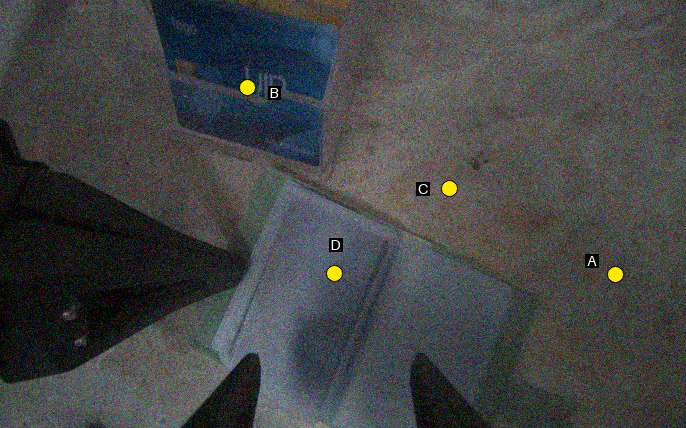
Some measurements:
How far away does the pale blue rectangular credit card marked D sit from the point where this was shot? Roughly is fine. 12 cm.
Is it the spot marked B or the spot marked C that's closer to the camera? The spot marked B.
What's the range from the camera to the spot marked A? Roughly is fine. 13 cm.
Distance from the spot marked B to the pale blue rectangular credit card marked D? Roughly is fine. 9 cm.
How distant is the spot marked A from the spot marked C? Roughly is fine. 9 cm.
